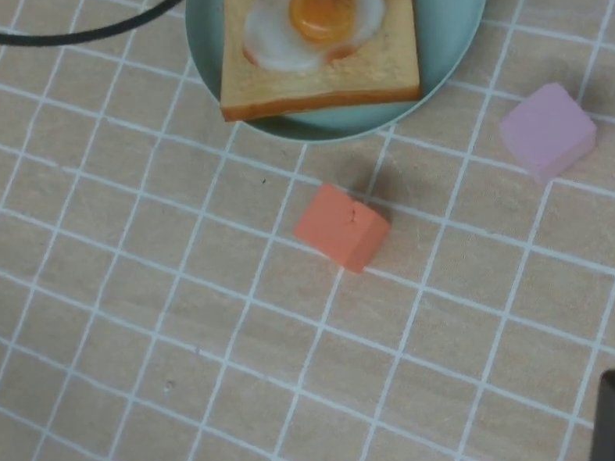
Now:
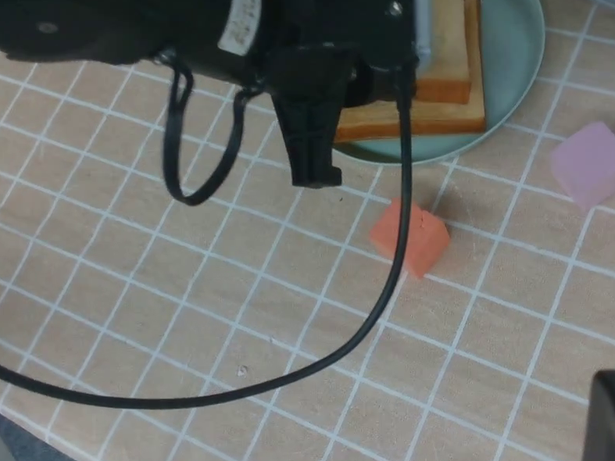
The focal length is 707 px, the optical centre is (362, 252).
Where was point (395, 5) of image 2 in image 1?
moved
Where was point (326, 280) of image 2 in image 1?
[253, 279]
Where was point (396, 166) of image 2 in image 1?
[322, 143]
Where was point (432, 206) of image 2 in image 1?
[368, 187]
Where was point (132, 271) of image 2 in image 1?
[35, 276]
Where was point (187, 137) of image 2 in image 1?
[80, 110]
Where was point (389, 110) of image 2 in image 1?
[307, 80]
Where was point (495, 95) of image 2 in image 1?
[432, 52]
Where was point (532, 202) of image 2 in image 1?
[481, 177]
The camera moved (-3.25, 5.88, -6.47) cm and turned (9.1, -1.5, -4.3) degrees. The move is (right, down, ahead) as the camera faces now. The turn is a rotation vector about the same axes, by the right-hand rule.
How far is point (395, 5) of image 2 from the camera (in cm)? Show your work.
Same point in image 1: it moved, so can't triangulate
Depth by eye ≈ 30.7 cm
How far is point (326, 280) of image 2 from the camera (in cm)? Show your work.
Same point in image 1: (253, 279)
Lens distortion: small
Without the rotation = (253, 279) rotated by (-9.1, 1.5, 4.3) degrees = (264, 385)
Shift in y = 385 - 280 = 105 px
Pixels from centre = 385 - 252 = 133 px
Depth = (focal length · move down - pixels from centre · move ahead) / shift = (707 · 5.88 - 133 · (-6.47)) / 105 = (4157.16 - (-860.51)) / 105 = 5017.67 / 105 = 47.8 cm
